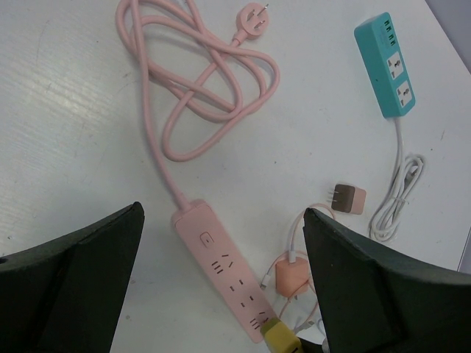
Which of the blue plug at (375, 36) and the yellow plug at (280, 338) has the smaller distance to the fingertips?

the yellow plug

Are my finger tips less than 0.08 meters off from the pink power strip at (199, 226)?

no

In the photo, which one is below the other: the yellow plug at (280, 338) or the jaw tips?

the yellow plug at (280, 338)

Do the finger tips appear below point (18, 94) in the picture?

yes

